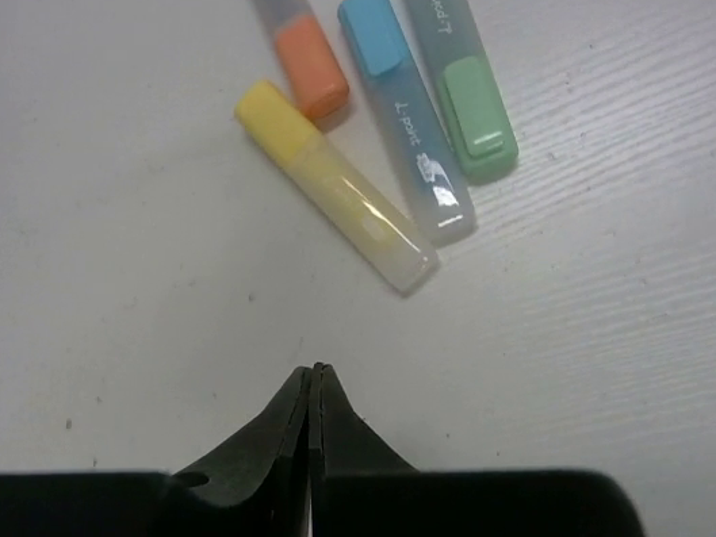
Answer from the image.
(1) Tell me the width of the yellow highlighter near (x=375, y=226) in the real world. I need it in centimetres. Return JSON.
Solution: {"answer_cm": 2.3}
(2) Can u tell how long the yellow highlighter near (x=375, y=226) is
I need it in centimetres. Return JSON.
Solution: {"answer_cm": 11.7}
